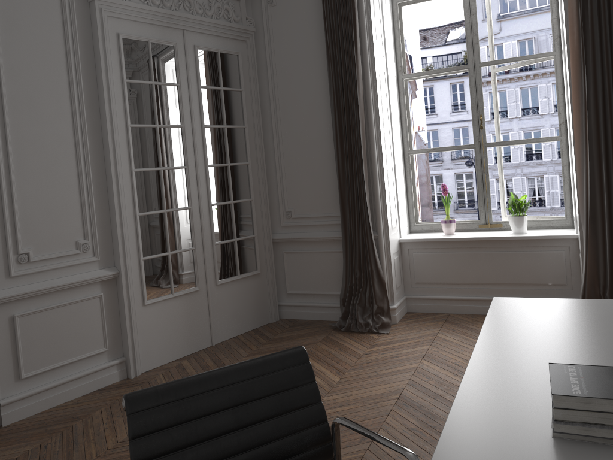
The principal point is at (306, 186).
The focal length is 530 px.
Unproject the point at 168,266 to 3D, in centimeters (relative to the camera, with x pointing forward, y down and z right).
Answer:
(414, 62, -108)

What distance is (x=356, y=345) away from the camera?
4.12 meters

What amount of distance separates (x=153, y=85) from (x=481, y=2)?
532 centimetres

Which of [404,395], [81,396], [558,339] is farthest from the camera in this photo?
[81,396]

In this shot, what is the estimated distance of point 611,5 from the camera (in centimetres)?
371

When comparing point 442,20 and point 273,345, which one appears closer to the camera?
point 273,345

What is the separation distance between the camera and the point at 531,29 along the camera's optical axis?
7250 mm

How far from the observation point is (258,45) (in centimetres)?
503

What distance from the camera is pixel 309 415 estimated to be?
1346 mm

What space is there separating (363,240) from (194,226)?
144 cm

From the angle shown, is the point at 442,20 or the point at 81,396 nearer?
the point at 81,396

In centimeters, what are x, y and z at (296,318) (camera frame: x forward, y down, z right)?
(501, 124, -10)

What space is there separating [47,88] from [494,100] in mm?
3994

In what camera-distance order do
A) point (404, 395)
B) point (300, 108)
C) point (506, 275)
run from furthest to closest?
point (300, 108), point (506, 275), point (404, 395)

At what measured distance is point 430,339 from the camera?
13.5 ft

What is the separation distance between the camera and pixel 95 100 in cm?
380

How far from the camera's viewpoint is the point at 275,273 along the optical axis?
16.4ft

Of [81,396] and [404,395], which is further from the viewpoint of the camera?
[81,396]

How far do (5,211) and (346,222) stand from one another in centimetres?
261

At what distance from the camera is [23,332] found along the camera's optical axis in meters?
3.35

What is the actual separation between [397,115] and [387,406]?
9.36 ft

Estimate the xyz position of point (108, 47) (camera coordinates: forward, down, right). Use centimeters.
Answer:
(382, -101, -143)

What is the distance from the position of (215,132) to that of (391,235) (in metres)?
1.78
